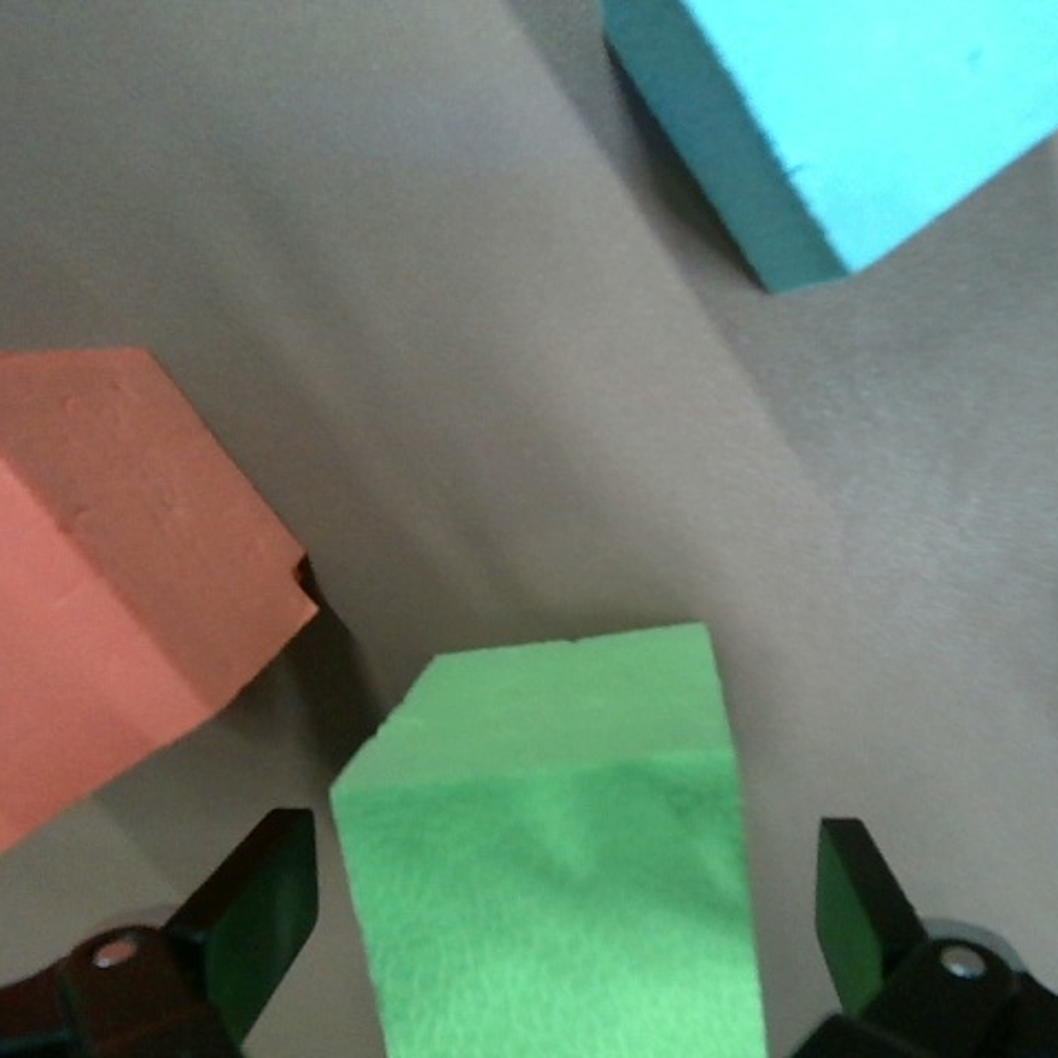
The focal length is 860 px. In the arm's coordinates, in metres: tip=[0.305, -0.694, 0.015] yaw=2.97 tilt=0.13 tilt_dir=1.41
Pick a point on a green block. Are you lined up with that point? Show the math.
Green block: pixel (538, 816)
Going straight down, the gripper lands at: (568, 861)
Error right in the picture ≈ -0.001 m
Error up in the picture ≈ 0.034 m
Picture right, in the arm's axes = (cos(yaw), sin(yaw)) = (cos(2.97), sin(2.97)) = (-0.985, 0.171)
Picture up, in the arm's axes = (-sin(yaw), cos(yaw)) = (-0.171, -0.985)
Move = error right · picture right + error up · picture up = -0.001 · (-0.985, 0.171) + 0.034 · (-0.171, -0.985) = (-0.005, -0.034) m
Target = tip + move = (0.305, -0.694) + (-0.005, -0.034) = (0.300, -0.728) m
Distance to move = √((-0.005)² + (-0.034)²) = 0.034 m
Lined up (within 0.02 m)? 0.034 ≥ 0.02, so no
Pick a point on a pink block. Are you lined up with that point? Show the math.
Pink block: pixel (102, 571)
Going straight down, the gripper lands at: (568, 861)
Error right in the picture ≈ -0.060 m
Error up in the picture ≈ 0.068 m
Picture right, in the arm's axes = (cos(yaw), sin(yaw)) = (cos(2.97), sin(2.97)) = (-0.985, 0.171)
Picture up, in the arm's axes = (-sin(yaw), cos(yaw)) = (-0.171, -0.985)
Move = error right · picture right + error up · picture up = -0.060 · (-0.985, 0.171) + 0.068 · (-0.171, -0.985) = (0.047, -0.077) m
Target = tip + move = (0.305, -0.694) + (0.047, -0.077) = (0.352, -0.771) m
Distance to move = √(0.047² + (-0.077)²) = 0.090 m
Lined up (within 0.02 m)? 0.090 ≥ 0.02, so no
